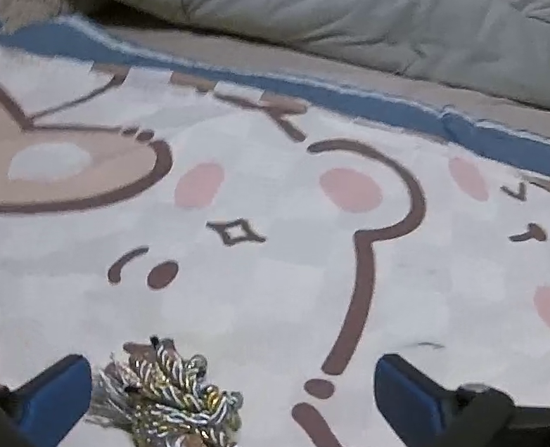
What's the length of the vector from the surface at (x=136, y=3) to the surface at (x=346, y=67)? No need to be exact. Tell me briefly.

The 3D distance between the surface at (x=136, y=3) and the surface at (x=346, y=67) comes to 27 cm.

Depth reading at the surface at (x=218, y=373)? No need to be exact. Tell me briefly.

The surface at (x=218, y=373) has a depth from the camera of 25 cm.

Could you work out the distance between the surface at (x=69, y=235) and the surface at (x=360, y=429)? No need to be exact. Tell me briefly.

Straight-line distance, the surface at (x=69, y=235) to the surface at (x=360, y=429): 21 cm.

